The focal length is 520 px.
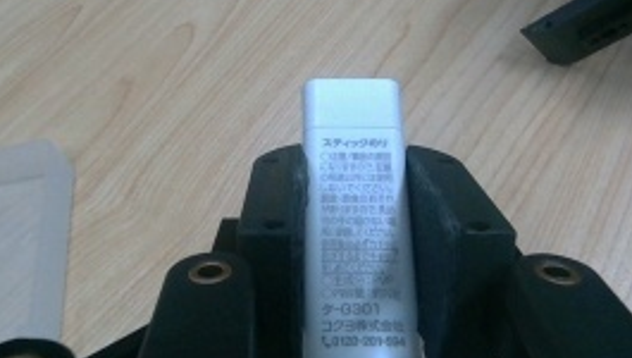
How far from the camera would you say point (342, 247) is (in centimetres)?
9.2

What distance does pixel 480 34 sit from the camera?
9.04 inches

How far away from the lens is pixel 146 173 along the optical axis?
207mm

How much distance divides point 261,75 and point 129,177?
0.071m

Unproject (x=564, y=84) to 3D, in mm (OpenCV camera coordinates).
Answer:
(100, -38, 211)

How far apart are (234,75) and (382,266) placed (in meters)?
0.160

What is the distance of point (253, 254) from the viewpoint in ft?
0.252

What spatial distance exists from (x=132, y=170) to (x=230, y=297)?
155 mm

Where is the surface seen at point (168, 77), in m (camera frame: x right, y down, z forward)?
(-0.067, -0.046, 0.233)

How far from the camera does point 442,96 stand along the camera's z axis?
21.3cm

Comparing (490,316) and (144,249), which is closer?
(490,316)

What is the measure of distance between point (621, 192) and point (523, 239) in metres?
0.041

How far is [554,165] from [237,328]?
6.41 inches

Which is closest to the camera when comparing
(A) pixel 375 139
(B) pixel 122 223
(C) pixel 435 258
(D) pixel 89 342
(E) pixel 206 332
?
(E) pixel 206 332

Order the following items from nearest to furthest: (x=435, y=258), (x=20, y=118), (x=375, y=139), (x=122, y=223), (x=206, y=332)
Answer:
(x=206, y=332), (x=435, y=258), (x=375, y=139), (x=122, y=223), (x=20, y=118)

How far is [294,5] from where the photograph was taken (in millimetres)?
251

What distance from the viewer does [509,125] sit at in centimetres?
20.3

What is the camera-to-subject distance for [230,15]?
0.251 m

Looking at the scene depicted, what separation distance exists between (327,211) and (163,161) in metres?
0.131

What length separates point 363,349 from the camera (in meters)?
0.084

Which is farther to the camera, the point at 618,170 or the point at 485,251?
the point at 618,170

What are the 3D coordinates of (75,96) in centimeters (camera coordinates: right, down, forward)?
(-11.0, -3.8, 23.3)

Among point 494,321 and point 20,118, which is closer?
point 494,321
